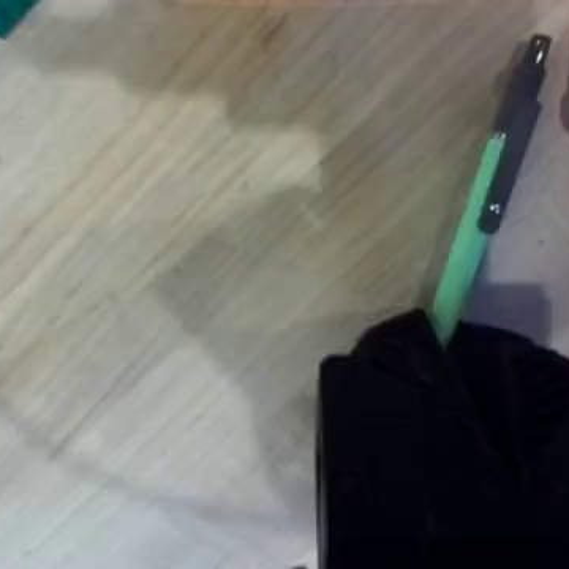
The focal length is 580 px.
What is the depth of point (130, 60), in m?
0.186
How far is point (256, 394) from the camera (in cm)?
21.8
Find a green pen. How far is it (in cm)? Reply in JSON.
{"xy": [504, 152], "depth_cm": 20.0}
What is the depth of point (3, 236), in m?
0.199
